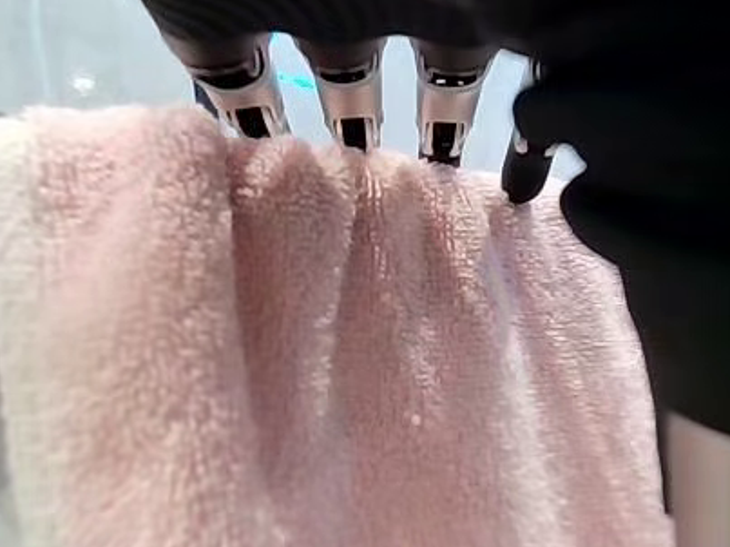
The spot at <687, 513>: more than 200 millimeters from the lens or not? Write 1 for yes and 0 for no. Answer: 0
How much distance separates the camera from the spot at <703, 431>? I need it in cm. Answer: 6.1
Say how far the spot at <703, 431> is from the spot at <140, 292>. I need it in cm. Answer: 12.4
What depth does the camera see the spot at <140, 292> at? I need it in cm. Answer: 14.2
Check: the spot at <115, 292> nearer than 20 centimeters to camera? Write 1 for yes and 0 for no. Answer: 1
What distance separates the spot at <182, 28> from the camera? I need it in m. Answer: 0.109
